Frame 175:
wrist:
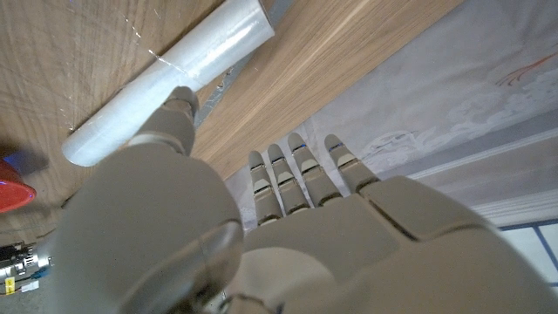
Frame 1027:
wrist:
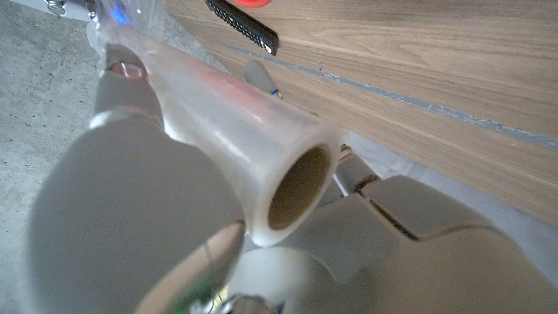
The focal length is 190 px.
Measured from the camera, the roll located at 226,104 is 7.5 cm away.
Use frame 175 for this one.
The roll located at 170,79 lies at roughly 20.1 cm from the camera.
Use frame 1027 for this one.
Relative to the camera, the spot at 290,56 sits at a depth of 39.9 cm.
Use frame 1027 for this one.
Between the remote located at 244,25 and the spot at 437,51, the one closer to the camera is the spot at 437,51.
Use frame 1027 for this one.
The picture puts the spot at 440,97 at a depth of 24.6 cm.
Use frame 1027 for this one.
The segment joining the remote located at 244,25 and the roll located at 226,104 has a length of 35.3 cm.
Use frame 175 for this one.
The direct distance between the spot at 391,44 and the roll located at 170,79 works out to 35.9 cm.
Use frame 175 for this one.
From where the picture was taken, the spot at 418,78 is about 34.2 cm away.
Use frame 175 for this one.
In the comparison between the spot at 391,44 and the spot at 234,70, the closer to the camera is the spot at 234,70.
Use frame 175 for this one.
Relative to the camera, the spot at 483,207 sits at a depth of 28.0 cm.
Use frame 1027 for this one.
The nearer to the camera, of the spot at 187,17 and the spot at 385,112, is the spot at 385,112.
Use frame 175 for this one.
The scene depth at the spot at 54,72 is 19.1 cm.
